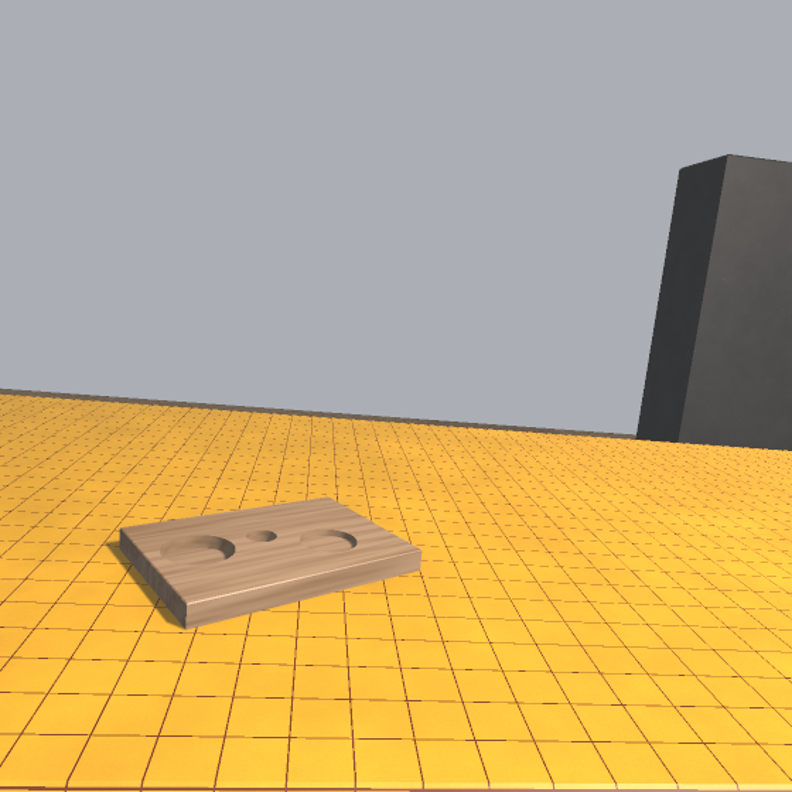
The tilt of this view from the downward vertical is 80 deg.
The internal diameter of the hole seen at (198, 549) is 3.6 centimeters.
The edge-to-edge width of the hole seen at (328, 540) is 3.1 centimeters.
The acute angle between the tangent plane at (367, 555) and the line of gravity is 88 deg.
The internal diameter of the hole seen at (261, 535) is 1.6 centimeters.
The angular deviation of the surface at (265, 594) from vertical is 1 deg.
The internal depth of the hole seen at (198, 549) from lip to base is 0.7 centimeters.
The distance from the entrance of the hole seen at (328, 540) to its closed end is 0.4 centimeters.
